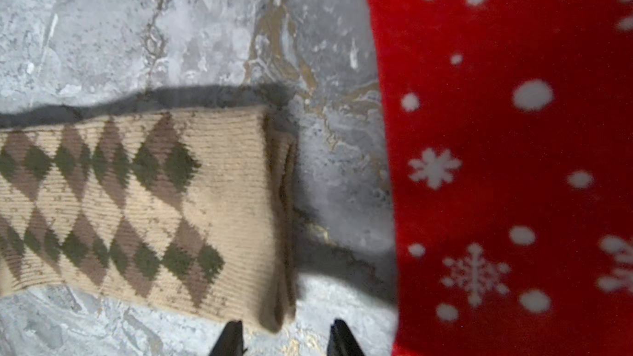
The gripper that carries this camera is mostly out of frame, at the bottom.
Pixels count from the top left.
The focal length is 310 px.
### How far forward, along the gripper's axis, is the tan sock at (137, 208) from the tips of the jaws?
4.4cm

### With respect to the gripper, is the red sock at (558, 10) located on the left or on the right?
Right

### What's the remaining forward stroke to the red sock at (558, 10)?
1.7cm

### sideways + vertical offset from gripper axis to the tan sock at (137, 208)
Left by 6.4cm and up by 1.6cm

